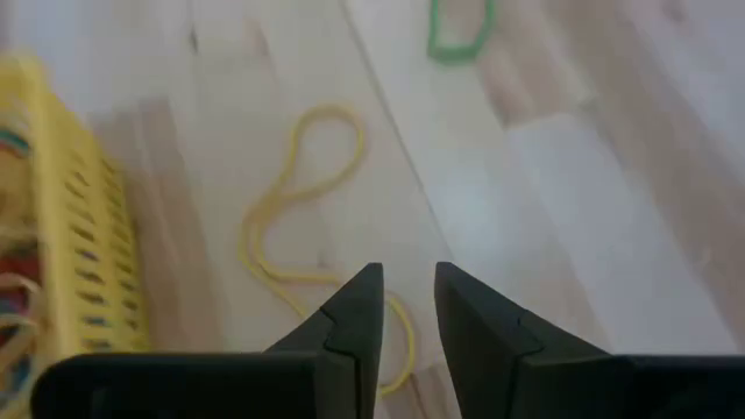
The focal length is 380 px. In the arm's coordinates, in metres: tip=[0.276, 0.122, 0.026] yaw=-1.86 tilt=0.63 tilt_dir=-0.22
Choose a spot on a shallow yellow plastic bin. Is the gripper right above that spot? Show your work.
Shallow yellow plastic bin: at (86, 239)
Going straight down, the gripper lands at: (405, 286)
Gap right in the image: about -0.098 m
Gap up in the image: about 0.010 m
Image right, in the arm's axes = (cos(yaw), sin(yaw)) = (cos(-1.86), sin(-1.86)) = (-0.285, -0.958)
Image up, in the arm's axes = (-sin(yaw), cos(yaw)) = (0.958, -0.285)
Move = gap right * image right + gap up * image up = -0.098 * (-0.285, -0.958) + 0.010 * (0.958, -0.285) = (0.038, 0.091) m
New position = tip + move = (0.276, 0.122) + (0.038, 0.091) = (0.314, 0.213) m
Distance to move = sqrt(0.038^2 + 0.091^2) = 0.099 m
Lined up (within 0.02 m)? 0.099 >= 0.02, so no
